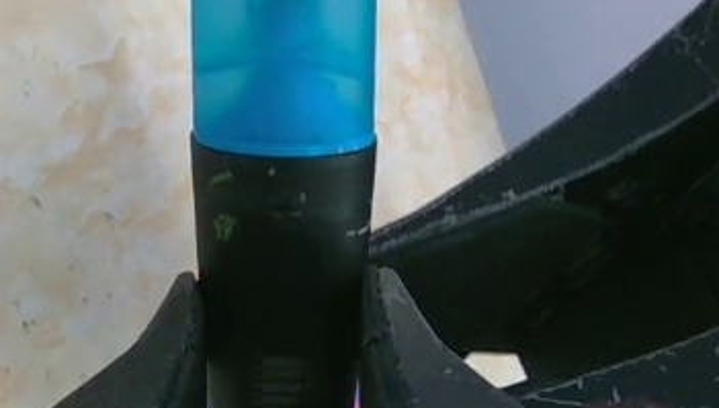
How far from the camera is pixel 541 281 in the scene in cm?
18.5

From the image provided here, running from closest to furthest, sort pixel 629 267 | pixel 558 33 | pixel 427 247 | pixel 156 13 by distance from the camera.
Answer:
pixel 427 247, pixel 629 267, pixel 156 13, pixel 558 33

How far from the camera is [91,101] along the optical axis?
0.320 metres

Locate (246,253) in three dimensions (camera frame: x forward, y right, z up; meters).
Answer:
(0.130, -0.017, -0.007)

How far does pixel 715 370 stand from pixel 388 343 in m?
0.057

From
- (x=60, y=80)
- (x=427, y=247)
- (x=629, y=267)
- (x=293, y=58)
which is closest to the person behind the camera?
(x=293, y=58)

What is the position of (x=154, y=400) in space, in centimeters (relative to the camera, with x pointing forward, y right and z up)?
(9.0, -2.1, -2.0)

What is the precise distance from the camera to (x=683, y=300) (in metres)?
0.176

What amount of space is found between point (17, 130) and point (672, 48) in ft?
0.704

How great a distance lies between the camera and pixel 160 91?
349mm

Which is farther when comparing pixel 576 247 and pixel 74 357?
pixel 74 357

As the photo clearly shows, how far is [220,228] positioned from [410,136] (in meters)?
0.362

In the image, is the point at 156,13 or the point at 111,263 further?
the point at 156,13

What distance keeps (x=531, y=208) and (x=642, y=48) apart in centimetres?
44.6

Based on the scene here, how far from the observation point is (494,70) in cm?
62.1

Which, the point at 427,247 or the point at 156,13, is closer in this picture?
the point at 427,247

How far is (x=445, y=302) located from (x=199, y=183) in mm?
67

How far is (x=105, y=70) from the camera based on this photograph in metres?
0.329

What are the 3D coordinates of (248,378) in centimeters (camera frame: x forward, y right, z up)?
(13.7, -1.7, -2.7)

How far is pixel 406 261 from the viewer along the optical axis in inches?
6.48

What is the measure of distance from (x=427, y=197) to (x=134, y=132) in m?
0.196

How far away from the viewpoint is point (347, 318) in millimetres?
138

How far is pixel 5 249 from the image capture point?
0.281 m
